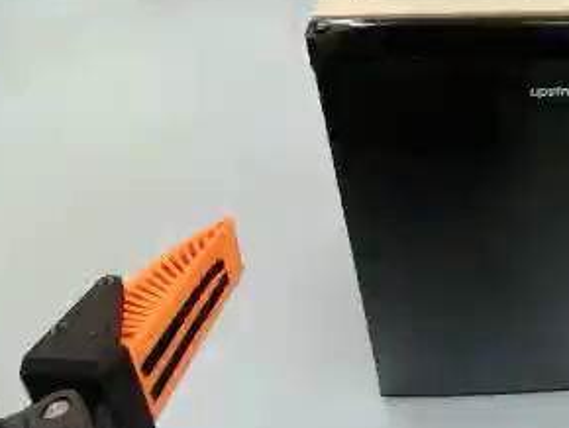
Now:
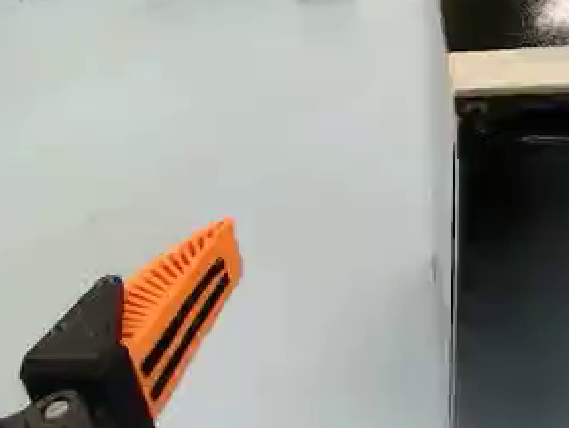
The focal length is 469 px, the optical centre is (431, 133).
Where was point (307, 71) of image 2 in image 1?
[290, 56]
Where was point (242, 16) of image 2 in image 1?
[235, 5]
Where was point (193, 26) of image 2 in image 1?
[188, 13]
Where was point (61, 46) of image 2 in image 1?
[64, 28]
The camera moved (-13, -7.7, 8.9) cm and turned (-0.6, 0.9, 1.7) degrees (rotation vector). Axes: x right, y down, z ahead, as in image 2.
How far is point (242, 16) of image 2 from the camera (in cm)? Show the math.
In image 1: (235, 5)
Lens distortion: small
With the camera's turn undone = (235, 5) rotated by (0.6, -0.9, -1.7) degrees = (222, 5)
Parallax in x = 222 - 242 = -20 px
Pixels from centre = 222 - 431 = -209 px
Depth = (focal length × move right - pixels from centre × move ahead) / parallax = (469 × (-13) - (-209) × 8.9) / (-20) = (-6097 - (-1860.1)) / (-20) = -4236.9 / (-20) = 211.8 cm
